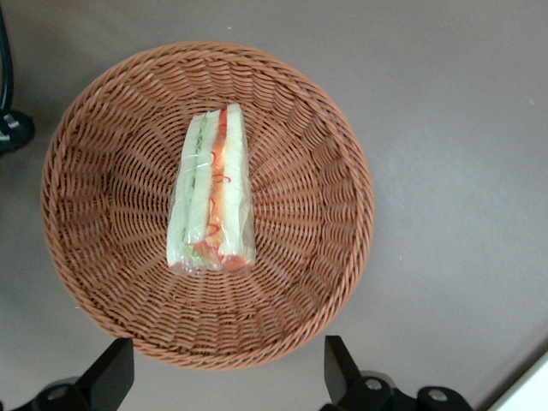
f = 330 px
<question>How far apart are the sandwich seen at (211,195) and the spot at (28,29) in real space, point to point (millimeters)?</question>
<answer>260 millimeters.</answer>
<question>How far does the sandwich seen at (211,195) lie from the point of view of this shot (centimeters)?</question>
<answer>23.8 centimeters.</answer>
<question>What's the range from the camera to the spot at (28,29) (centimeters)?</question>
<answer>31.5 centimeters.</answer>
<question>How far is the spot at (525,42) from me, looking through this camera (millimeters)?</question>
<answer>310 millimeters.</answer>
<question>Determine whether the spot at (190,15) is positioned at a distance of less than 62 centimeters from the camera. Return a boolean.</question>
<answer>True</answer>
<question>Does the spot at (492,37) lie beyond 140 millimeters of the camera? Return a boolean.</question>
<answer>True</answer>
